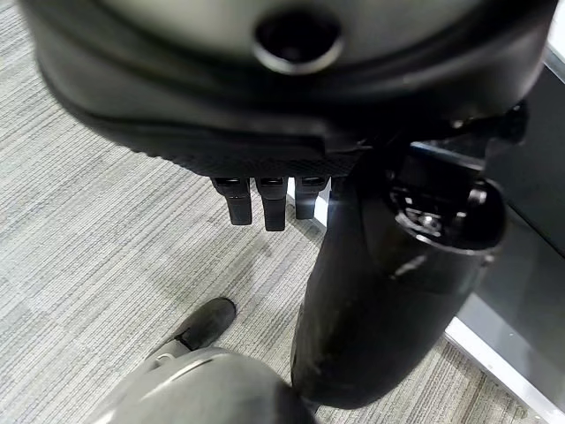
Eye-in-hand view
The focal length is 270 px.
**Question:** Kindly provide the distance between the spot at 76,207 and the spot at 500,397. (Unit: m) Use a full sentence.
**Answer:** The actual distance between the spot at 76,207 and the spot at 500,397 is close to 1.03 m.

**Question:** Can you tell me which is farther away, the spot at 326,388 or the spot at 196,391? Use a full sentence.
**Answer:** Between the spot at 196,391 and the spot at 326,388, the one that lies farther from the camera is the spot at 196,391.

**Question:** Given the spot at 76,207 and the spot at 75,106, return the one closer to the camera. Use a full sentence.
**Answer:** Of the spot at 76,207 and the spot at 75,106, the shallower in depth is the spot at 75,106.

